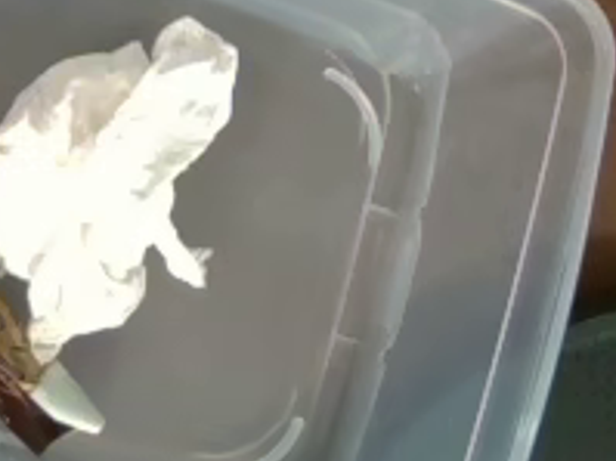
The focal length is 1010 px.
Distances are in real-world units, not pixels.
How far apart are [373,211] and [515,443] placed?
0.118 metres

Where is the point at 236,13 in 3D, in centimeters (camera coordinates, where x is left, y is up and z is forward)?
(2.6, 7.6, 34.9)

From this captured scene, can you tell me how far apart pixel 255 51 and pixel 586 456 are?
0.195 m

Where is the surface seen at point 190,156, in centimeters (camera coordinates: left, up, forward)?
(3.6, 2.3, 30.4)

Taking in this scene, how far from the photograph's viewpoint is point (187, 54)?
1.017 ft

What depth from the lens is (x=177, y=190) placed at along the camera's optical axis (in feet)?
1.131

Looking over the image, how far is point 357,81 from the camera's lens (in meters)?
0.364

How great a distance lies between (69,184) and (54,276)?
0.095 ft

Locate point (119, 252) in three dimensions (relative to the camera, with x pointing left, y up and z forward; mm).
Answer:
(58, -6, 302)

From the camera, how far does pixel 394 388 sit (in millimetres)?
342

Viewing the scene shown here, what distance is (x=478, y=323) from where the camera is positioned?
0.963 ft

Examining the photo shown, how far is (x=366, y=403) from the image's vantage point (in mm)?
357

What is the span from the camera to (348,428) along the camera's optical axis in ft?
1.174

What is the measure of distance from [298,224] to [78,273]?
8.8 centimetres

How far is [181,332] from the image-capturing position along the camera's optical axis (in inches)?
13.59

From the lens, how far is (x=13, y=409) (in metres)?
0.302
